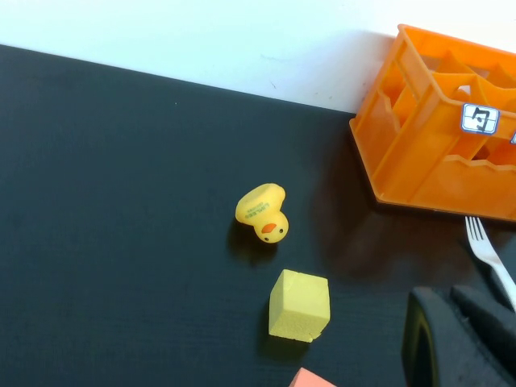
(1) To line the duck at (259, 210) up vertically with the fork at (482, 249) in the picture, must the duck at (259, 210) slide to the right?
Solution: Yes.
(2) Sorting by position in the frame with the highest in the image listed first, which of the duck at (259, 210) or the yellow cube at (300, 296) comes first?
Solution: The duck.
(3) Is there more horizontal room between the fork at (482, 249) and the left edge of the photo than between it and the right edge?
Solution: Yes.
